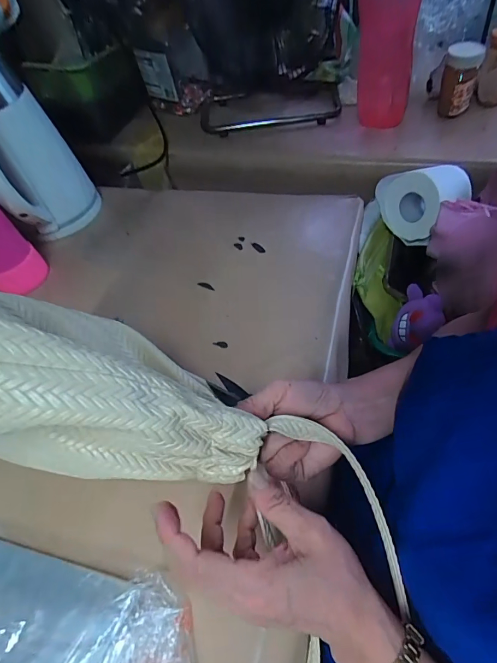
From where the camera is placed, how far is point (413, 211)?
0.649 meters

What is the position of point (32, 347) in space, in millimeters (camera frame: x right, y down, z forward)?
(-110, 12, 222)

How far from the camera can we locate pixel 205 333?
0.511 m

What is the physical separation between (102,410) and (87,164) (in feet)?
2.624

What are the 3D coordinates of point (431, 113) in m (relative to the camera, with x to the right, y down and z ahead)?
(0.390, -0.444, 0.822)

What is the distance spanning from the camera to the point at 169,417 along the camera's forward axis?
23.6cm

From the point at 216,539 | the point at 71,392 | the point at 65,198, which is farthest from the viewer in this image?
the point at 65,198

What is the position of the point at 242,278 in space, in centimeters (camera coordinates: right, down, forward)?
(-0.2, -6.7, 56.0)

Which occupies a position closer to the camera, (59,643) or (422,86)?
(59,643)

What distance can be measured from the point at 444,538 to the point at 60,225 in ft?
2.226

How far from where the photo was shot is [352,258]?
1.850 feet

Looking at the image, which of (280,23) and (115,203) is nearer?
(115,203)

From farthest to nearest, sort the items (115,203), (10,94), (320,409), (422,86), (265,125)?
(422,86) > (265,125) > (115,203) > (10,94) > (320,409)

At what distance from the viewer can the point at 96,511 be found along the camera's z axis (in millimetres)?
394

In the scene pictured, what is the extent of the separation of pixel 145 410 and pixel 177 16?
86.1 cm

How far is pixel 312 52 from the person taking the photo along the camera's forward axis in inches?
40.56

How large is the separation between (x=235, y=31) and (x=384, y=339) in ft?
2.266

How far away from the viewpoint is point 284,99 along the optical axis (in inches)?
37.65

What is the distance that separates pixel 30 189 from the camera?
2.080ft

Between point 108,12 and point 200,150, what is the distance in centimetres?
28.0

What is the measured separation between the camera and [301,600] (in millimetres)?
211

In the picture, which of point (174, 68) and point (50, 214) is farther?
point (174, 68)

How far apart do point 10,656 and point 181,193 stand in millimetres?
643
